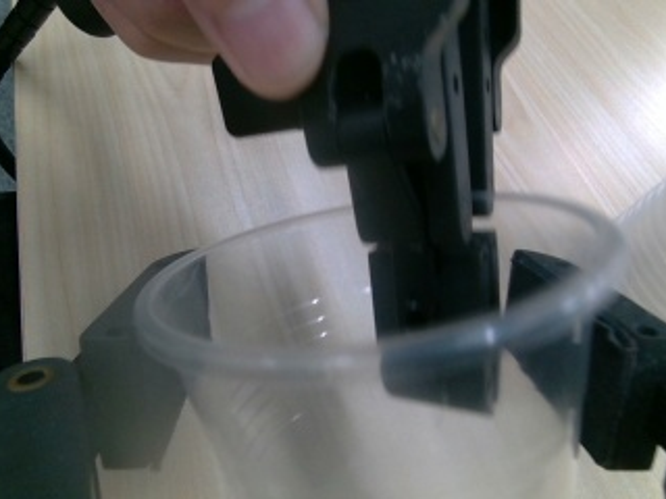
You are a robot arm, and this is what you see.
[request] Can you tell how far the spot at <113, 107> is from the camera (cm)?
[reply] 20.6 cm
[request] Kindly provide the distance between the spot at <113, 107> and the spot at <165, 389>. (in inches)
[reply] 7.0 in
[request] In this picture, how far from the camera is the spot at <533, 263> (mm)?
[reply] 92 mm
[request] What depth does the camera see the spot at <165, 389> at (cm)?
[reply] 7.2 cm
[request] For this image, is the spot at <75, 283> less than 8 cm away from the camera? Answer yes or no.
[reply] no
